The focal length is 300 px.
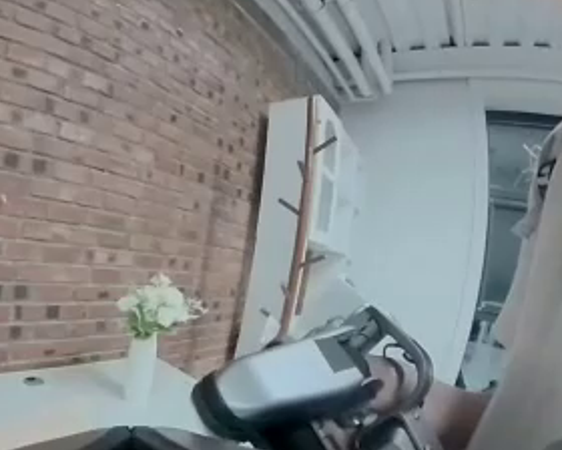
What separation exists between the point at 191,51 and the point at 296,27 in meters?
1.110

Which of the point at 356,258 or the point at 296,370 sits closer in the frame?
the point at 296,370

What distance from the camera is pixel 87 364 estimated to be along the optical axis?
27.98 inches

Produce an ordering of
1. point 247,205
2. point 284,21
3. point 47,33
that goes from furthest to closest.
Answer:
1. point 284,21
2. point 247,205
3. point 47,33

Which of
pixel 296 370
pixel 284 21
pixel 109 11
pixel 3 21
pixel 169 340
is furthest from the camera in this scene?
pixel 284 21

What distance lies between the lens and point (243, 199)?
1503mm

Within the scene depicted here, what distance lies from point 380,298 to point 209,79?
1822 millimetres

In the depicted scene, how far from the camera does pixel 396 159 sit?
2.513 metres

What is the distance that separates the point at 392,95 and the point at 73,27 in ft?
8.046

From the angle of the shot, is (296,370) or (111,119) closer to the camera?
(296,370)

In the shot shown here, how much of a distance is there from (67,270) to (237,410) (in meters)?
0.821

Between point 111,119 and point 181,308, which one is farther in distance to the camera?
point 111,119

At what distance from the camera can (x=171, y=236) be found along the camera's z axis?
1.073 m

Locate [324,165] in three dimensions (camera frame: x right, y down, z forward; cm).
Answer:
(20.7, -27.6, 154.7)

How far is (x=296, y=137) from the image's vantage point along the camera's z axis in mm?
1503

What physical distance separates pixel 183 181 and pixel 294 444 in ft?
3.602

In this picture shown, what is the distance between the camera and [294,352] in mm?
132

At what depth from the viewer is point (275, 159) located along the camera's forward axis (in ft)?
5.002

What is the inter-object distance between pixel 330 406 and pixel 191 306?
62.9 cm

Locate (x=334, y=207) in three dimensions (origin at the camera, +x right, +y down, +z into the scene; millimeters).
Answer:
(268, -86, 1662)

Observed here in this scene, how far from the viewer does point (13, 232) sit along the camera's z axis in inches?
21.64

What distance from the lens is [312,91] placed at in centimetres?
229.7

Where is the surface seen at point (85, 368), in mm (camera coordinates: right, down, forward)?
(-538, 422, 684)
